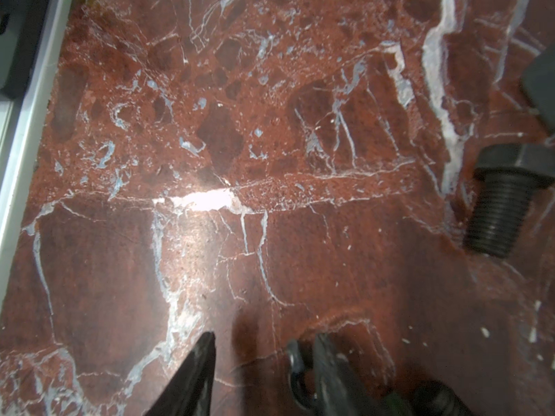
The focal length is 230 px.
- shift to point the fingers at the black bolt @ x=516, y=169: 9.7 cm to the right and 6.1 cm up
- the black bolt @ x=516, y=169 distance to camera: 8.8 cm
